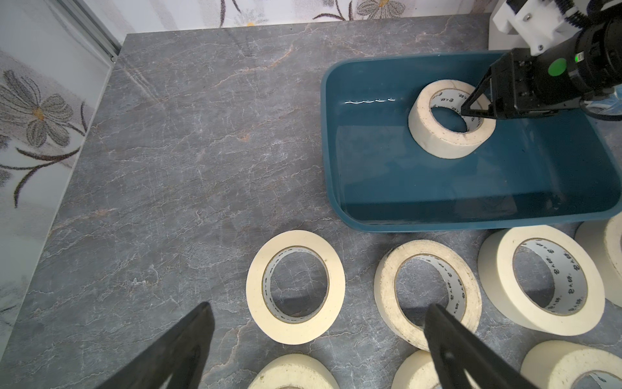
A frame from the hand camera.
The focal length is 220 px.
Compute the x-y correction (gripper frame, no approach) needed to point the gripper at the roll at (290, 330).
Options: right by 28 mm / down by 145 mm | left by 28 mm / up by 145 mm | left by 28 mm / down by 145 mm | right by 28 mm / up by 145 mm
left by 28 mm / down by 145 mm
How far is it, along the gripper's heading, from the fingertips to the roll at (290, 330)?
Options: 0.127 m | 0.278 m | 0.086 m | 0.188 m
0.086 m
